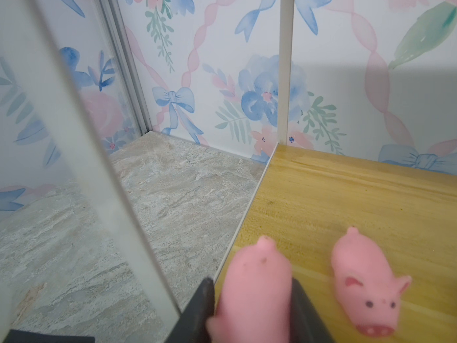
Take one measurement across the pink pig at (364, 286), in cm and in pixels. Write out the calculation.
Real size ≈ 3.3 cm
Opposite edges: (343, 309), (387, 263)
Size in pixels = √((387 − 343)² + (309 − 263)²) = 64 px
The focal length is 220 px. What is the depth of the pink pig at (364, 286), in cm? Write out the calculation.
Depth = focal length × real size / size in pixels = 220 × 3.3 / 64 = 11.3 cm
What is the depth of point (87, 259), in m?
0.33
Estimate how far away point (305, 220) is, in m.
0.17
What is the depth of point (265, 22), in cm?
39.7
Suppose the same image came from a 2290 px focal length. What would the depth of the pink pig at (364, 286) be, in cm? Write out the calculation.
Depth = focal length × real size / size in pixels = 2290 × 3.3 / 64 = 118.1 cm
